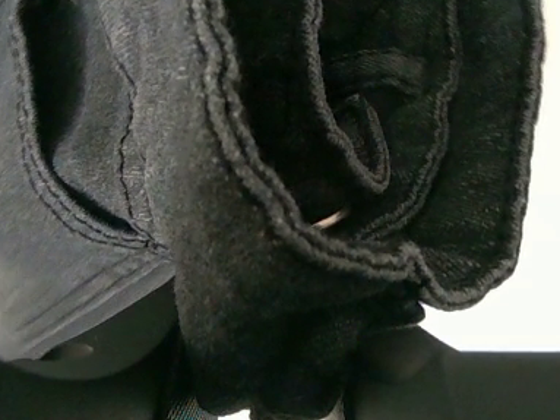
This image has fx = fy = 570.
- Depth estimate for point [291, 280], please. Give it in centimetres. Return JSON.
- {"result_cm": 8.1}
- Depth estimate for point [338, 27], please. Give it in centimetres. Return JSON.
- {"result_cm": 11.0}
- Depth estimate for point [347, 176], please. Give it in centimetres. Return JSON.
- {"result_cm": 10.5}
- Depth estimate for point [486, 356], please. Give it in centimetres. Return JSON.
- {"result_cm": 3.4}
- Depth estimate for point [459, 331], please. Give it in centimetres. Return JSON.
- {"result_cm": 25.6}
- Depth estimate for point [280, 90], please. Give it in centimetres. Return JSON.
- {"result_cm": 10.2}
